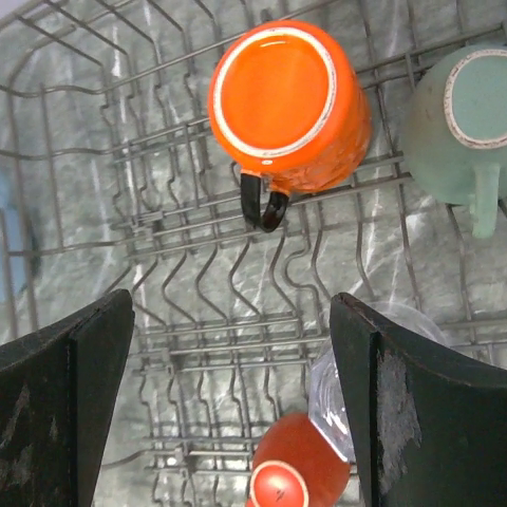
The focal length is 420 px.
> If a scanner moves across this frame left to right, which of the orange mug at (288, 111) or the pale green cup gets scanned earlier?
the orange mug
> If the aim is to nudge the pale green cup so it ends up nearer the orange mug, should the gripper contact the pale green cup on its left or right side from the camera's perspective?
right
